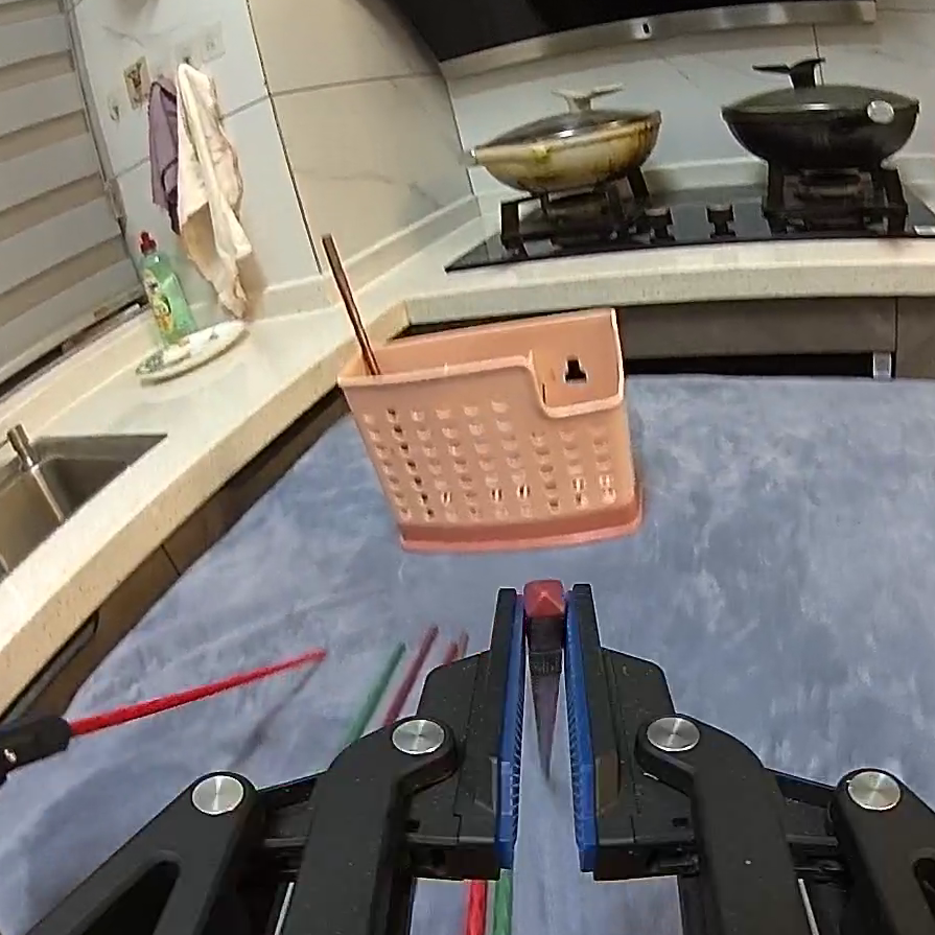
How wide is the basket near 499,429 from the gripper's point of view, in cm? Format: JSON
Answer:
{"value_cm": 18.2}
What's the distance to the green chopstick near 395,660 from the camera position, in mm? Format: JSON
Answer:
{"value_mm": 388}
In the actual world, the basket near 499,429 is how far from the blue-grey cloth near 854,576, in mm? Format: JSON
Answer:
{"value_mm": 245}
